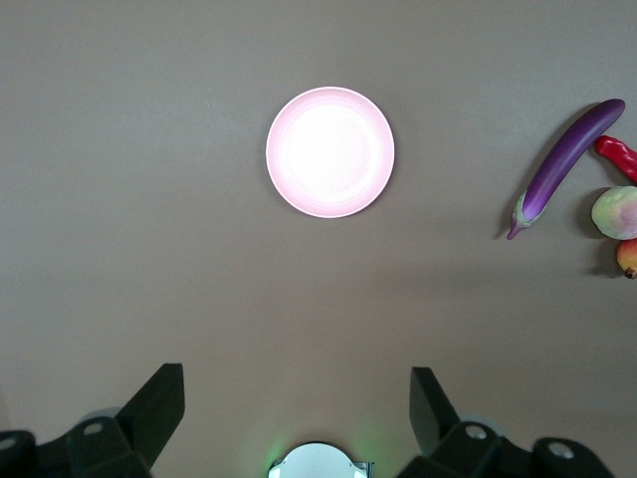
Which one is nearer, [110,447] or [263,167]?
[110,447]

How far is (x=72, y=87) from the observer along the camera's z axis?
617 millimetres

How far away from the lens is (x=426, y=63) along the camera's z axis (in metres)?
0.586

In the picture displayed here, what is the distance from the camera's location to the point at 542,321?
2.162ft

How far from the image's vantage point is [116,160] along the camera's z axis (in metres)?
0.638

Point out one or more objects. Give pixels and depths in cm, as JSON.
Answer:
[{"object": "pink plate", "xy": [329, 151], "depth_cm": 61.1}, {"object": "eggplant", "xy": [567, 164], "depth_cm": 57.1}]

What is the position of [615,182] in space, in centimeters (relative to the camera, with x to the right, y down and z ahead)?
(47.0, -9.7, 61.1)

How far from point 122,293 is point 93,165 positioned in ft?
0.739

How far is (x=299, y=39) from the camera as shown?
58.7 centimetres

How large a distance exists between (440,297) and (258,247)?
0.322 meters

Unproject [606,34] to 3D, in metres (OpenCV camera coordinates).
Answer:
(0.421, -0.309, 0.567)

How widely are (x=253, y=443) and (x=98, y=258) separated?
44.9 cm

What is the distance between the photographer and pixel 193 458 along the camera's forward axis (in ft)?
2.466

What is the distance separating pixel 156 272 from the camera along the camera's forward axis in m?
0.674

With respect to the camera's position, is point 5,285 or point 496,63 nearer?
point 496,63

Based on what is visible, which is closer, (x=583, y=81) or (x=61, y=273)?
(x=583, y=81)

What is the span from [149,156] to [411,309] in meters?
0.509

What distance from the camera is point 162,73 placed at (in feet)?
1.990
